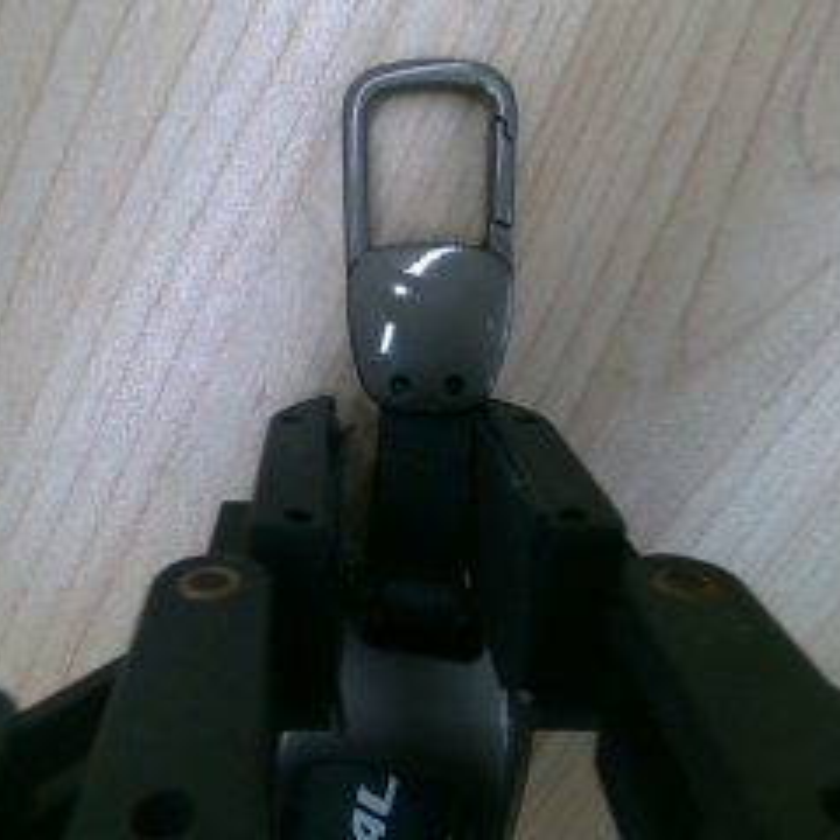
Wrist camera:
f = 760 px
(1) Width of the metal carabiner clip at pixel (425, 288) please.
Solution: 2.0 cm
